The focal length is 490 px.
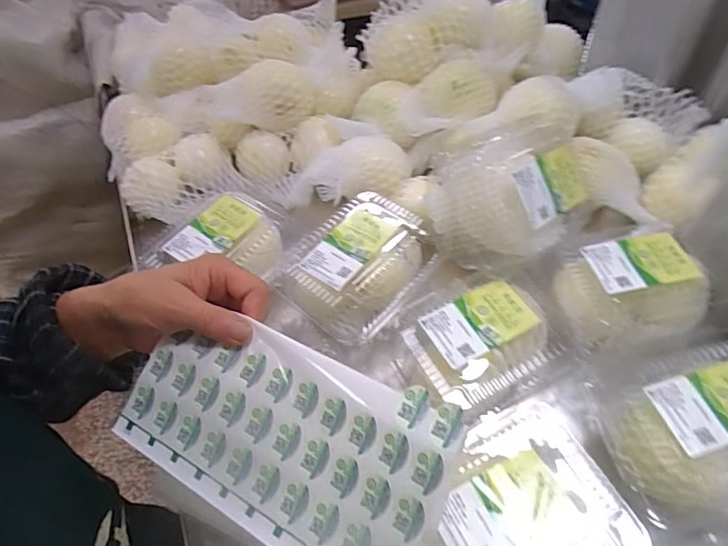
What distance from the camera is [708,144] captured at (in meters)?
0.554

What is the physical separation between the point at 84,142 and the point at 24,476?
81.7 cm

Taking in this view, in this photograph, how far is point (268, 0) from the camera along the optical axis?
0.944m

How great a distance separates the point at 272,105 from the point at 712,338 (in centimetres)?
57.4

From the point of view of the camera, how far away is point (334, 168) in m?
0.620

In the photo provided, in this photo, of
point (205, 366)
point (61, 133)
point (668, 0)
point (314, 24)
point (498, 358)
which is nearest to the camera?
point (205, 366)

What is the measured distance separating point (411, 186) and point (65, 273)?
0.394m

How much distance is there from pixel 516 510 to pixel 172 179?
1.818 feet

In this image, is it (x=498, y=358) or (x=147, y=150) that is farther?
(x=147, y=150)

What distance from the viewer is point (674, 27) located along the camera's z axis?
62.0 cm

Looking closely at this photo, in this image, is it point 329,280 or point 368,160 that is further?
point 368,160

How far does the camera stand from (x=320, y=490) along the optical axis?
28.4cm

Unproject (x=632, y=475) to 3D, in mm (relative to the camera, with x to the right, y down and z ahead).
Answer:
(230, 173, 423)

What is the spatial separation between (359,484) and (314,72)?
59.7cm

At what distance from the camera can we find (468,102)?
64.3cm

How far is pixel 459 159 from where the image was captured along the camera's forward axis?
1.564ft

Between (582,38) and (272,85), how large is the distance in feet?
1.530

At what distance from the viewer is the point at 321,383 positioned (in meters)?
0.299

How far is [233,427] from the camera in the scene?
12.15 inches

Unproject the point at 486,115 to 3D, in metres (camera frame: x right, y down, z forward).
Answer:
(0.157, -0.203, 0.630)

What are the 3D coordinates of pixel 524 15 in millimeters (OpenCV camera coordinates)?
(219, -353, 667)

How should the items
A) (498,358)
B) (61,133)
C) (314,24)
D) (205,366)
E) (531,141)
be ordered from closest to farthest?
1. (205,366)
2. (498,358)
3. (531,141)
4. (314,24)
5. (61,133)
